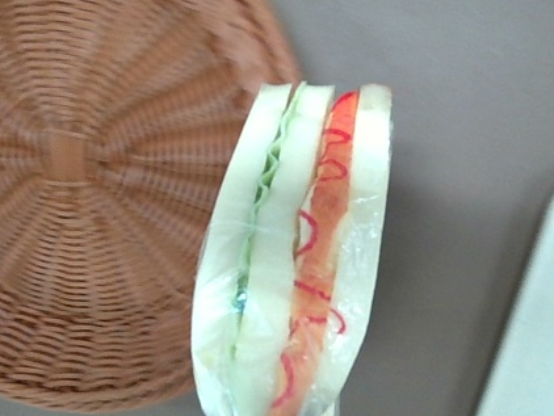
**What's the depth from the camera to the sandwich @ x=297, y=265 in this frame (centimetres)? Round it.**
13

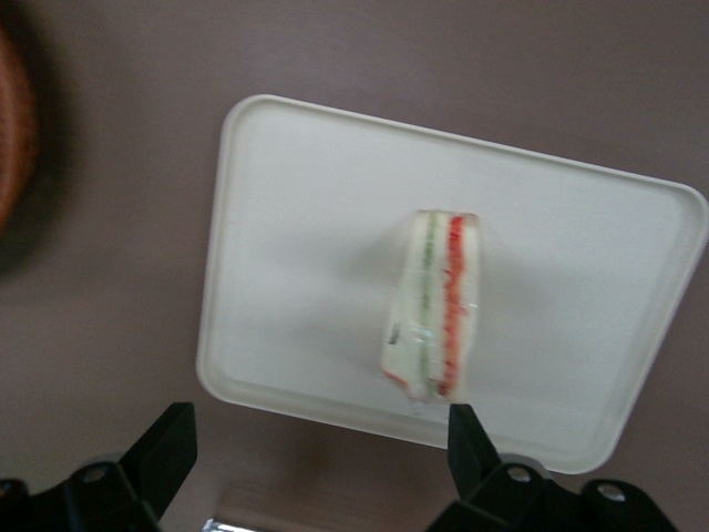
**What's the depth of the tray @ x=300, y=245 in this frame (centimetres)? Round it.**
36

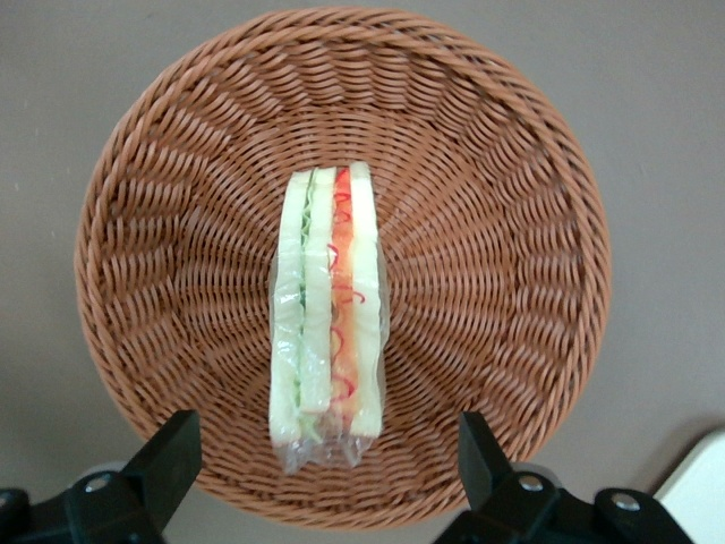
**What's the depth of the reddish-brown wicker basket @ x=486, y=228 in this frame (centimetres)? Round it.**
27

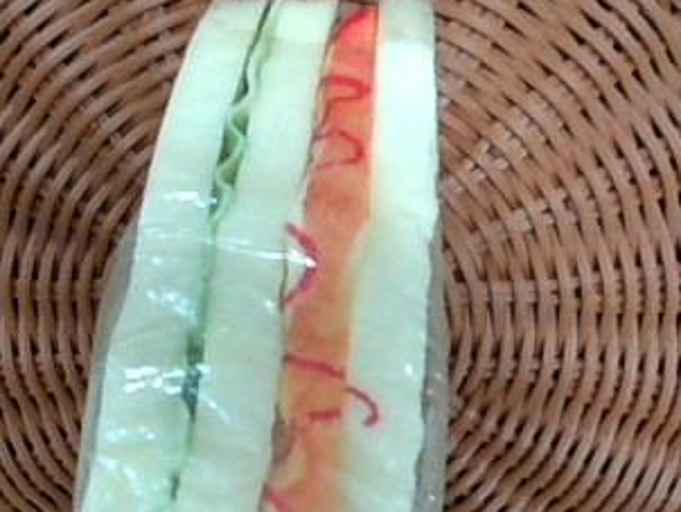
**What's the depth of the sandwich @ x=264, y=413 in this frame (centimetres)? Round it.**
13

